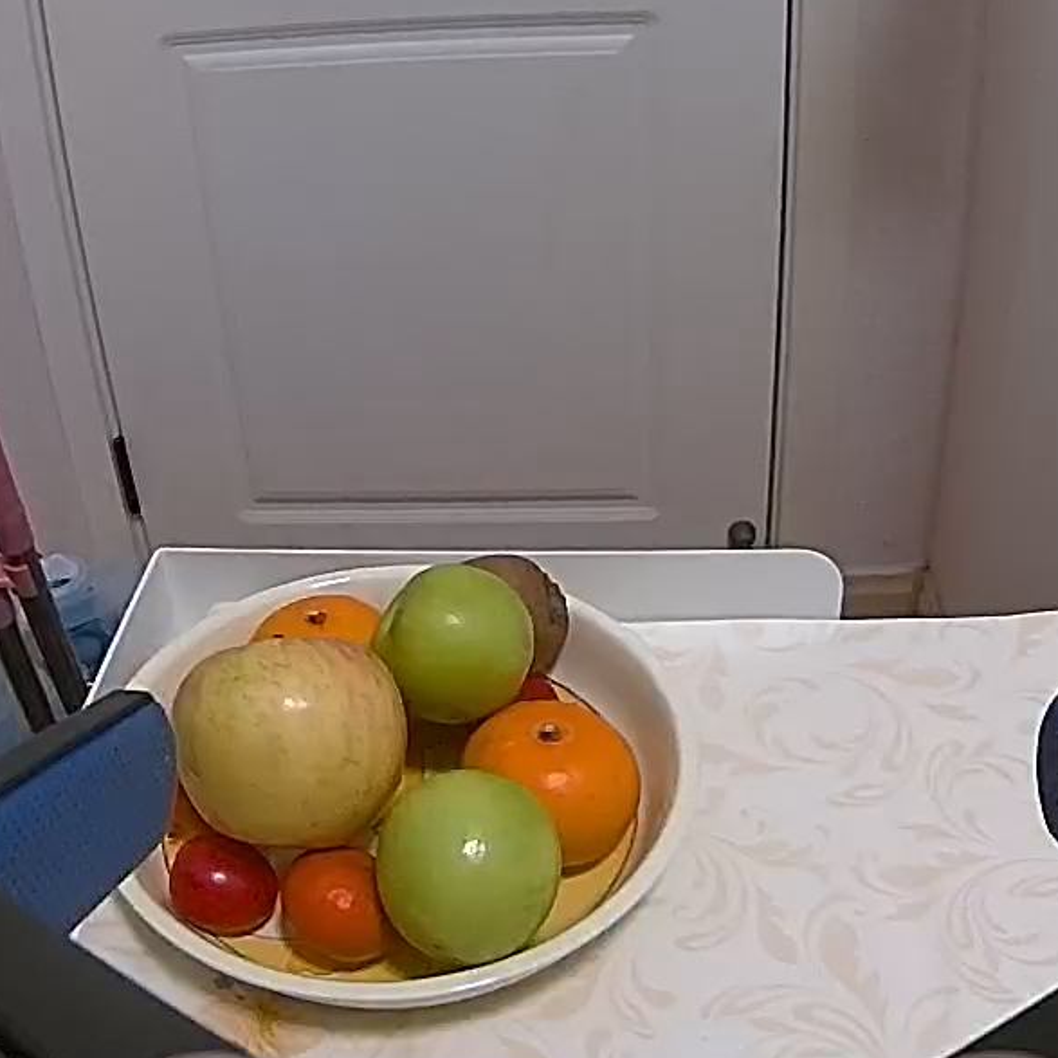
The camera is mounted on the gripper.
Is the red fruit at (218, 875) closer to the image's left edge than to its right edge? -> yes
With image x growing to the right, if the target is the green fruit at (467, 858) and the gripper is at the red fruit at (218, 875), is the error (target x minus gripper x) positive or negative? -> positive
